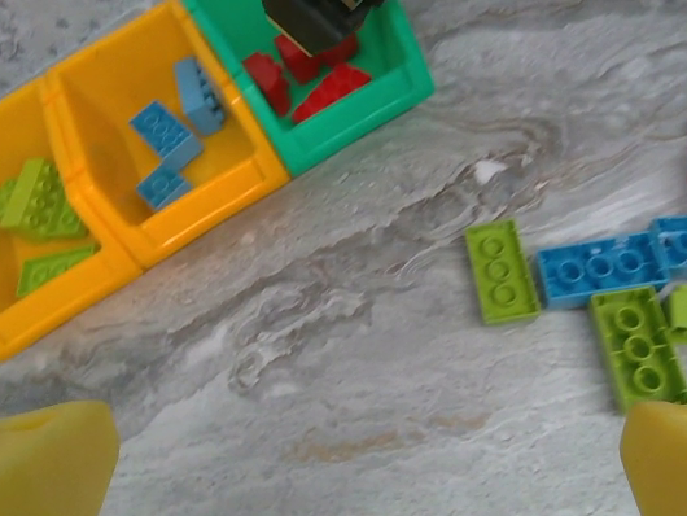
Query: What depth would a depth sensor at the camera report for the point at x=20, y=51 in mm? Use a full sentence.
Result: From the look of it, the point at x=20, y=51 is 535 mm from the camera.
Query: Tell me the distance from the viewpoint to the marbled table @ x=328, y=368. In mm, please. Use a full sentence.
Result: The camera sees the marbled table @ x=328, y=368 at a depth of 322 mm.
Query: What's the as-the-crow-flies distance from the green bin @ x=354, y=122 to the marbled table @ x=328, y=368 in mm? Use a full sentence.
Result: From the green bin @ x=354, y=122 to the marbled table @ x=328, y=368 it is 167 mm.
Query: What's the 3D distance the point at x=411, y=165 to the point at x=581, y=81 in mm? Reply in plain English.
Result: Straight-line distance, the point at x=411, y=165 to the point at x=581, y=81: 138 mm.
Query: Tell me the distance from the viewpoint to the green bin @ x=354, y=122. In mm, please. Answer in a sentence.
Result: The distance between the camera and the green bin @ x=354, y=122 comes out to 352 mm.
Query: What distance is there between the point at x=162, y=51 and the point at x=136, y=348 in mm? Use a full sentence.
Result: The vector from the point at x=162, y=51 to the point at x=136, y=348 has a length of 240 mm.
